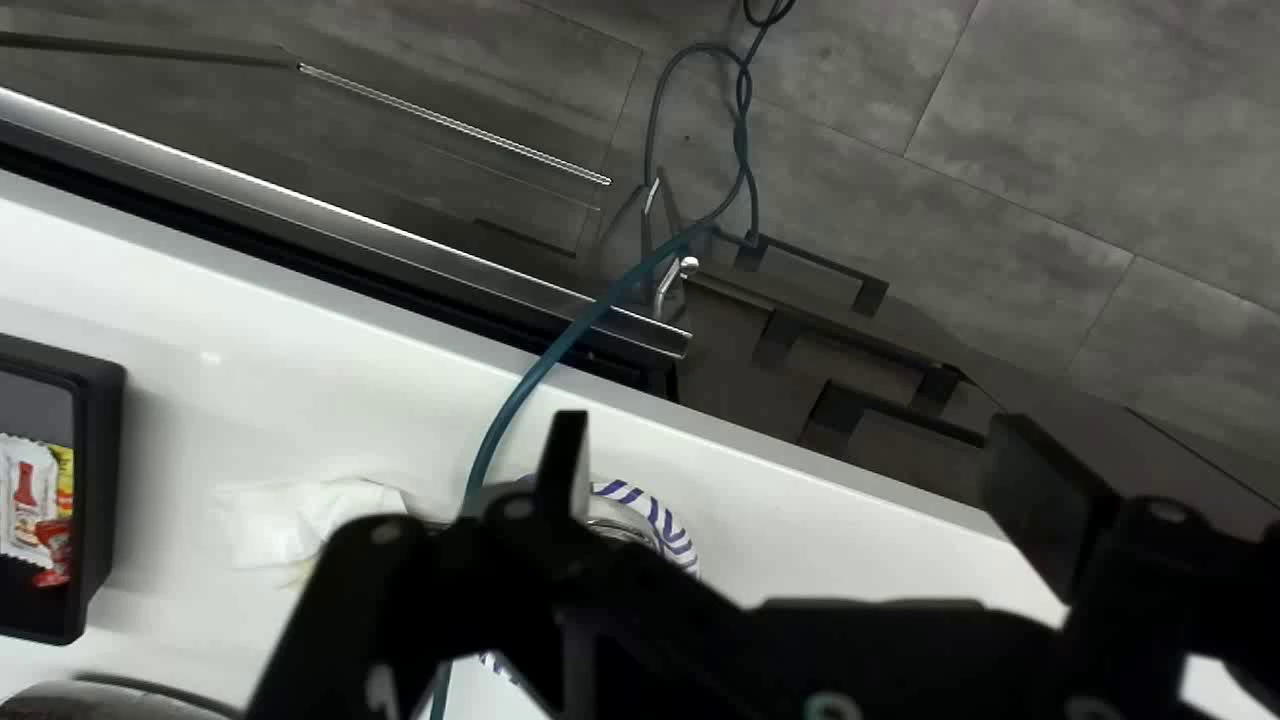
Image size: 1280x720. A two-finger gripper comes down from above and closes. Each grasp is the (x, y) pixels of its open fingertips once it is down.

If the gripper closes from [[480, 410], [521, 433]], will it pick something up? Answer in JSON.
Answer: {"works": true}

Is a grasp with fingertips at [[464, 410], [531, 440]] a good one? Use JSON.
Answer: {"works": true}

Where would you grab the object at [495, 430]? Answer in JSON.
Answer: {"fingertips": [[474, 414], [520, 438]]}

